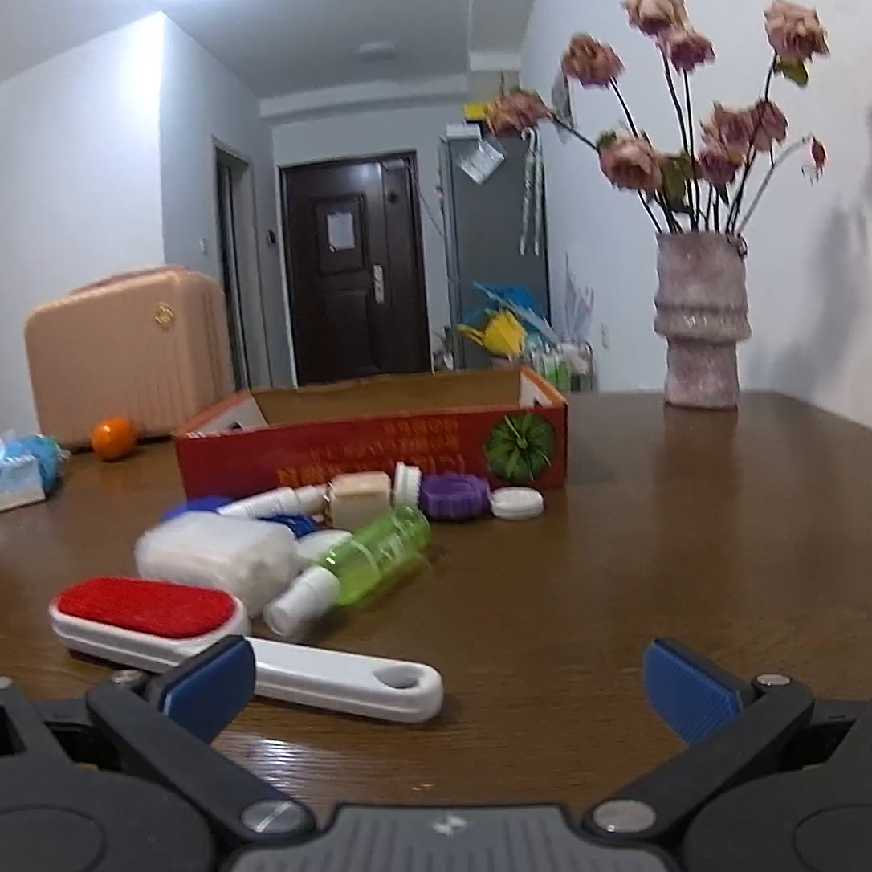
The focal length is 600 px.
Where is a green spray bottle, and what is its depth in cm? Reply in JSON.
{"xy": [369, 555], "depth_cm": 32.6}
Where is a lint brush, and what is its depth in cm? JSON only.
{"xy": [144, 612], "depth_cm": 26.0}
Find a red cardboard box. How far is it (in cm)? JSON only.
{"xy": [369, 444], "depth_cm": 44.3}
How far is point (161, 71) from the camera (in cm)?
221.5
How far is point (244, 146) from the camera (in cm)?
358.1
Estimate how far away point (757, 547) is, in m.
0.348
